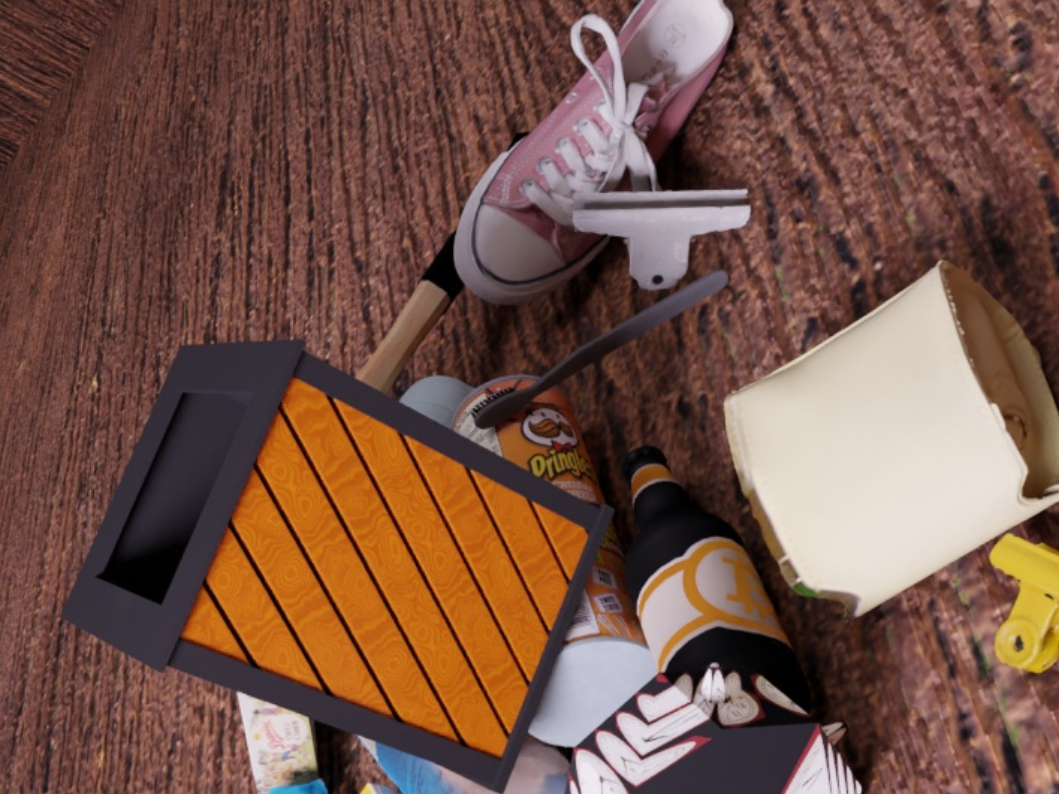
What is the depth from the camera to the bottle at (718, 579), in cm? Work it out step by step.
Opposite edges: (634, 451), (806, 712)
True size across the view: about 14.8 cm
Apparent size = sqrt((806 - 634)^2 + (712 - 451)^2) = 313 px
Focal length: about 1370 px
Depth = focal length * true size / apparent size = 1370 * 14.8 / 313 = 64.8 cm
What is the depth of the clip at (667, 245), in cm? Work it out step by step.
Opposite edges: (572, 221), (750, 217)
True size across the view: about 10.3 cm
Apparent size = sqrt((750 - 572)^2 + (221 - 217)^2) = 178 px
Depth = focal length * true size / apparent size = 1370 * 10.3 / 178 = 79.3 cm
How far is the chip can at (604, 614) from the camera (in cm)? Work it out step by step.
Opposite edges: (506, 375), (595, 729)
True size across the view: about 19.5 cm
Apparent size = sqrt((595 - 506)^2 + (729 - 375)^2) = 365 px
Depth = focal length * true size / apparent size = 1370 * 19.5 / 365 = 73.2 cm
